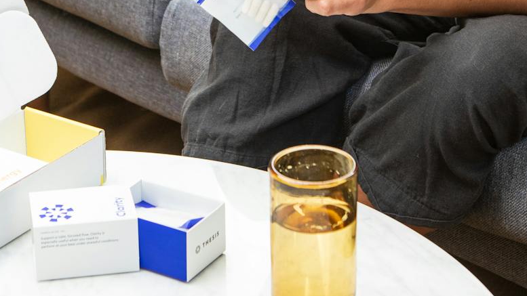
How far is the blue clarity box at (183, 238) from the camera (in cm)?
93.8
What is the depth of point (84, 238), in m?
0.936
